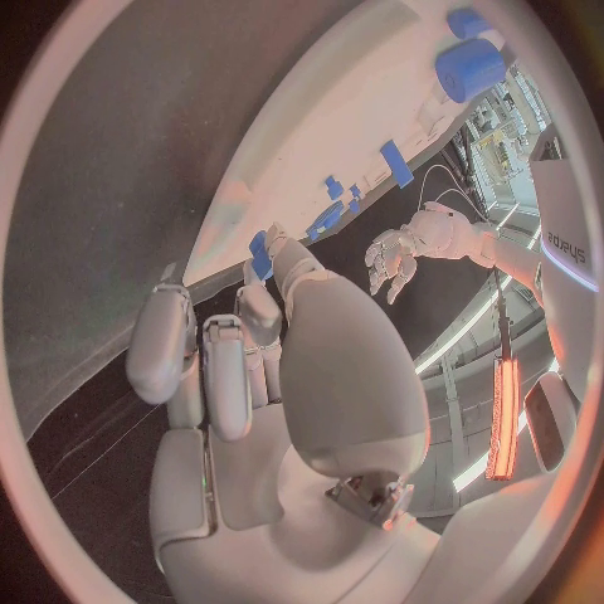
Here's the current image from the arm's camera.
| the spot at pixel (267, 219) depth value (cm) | 15.6 |
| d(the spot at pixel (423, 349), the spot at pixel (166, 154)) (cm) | 150.7 |
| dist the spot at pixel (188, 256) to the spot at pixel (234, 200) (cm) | 5.9 |
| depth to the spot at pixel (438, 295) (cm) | 94.7 |
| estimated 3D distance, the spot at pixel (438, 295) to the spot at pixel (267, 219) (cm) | 129.7 |
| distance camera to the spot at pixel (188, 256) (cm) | 12.2 |
